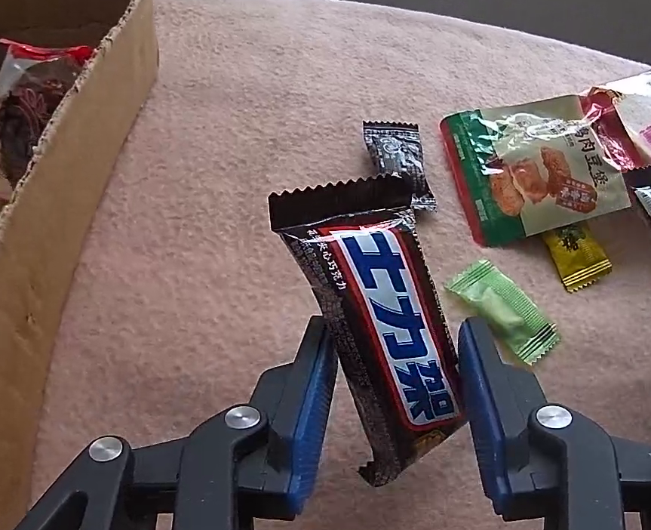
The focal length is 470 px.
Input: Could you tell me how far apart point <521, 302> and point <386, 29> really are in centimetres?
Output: 20.3 centimeters.
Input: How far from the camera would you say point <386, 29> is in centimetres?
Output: 27.5 centimeters.
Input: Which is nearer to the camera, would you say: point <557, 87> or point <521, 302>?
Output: Point <521, 302>.
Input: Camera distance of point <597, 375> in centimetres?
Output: 15.9 centimeters.
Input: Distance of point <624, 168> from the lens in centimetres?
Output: 18.8 centimeters.
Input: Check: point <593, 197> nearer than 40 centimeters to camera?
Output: Yes.
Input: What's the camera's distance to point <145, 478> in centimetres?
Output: 7.3 centimeters.
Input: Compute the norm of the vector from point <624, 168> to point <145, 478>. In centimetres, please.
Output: 22.7 centimeters.
